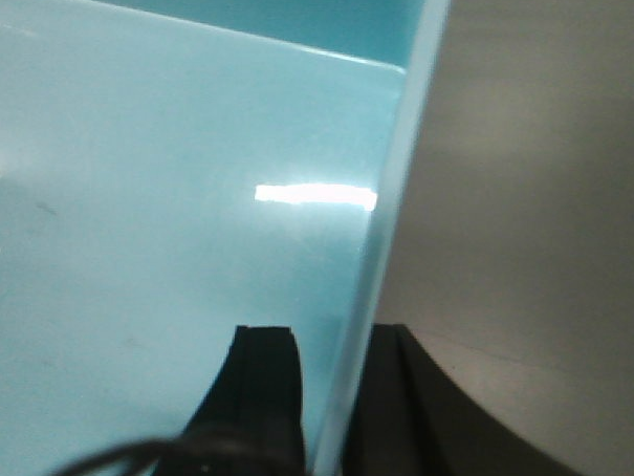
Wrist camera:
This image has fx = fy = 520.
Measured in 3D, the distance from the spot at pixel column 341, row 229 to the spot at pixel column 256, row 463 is 5in.
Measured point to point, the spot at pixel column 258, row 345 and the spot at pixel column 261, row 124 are 4in apart.
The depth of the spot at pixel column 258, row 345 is 4in.
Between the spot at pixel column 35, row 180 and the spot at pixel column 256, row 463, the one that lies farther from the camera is the spot at pixel column 35, row 180.
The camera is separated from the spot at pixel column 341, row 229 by 7in.
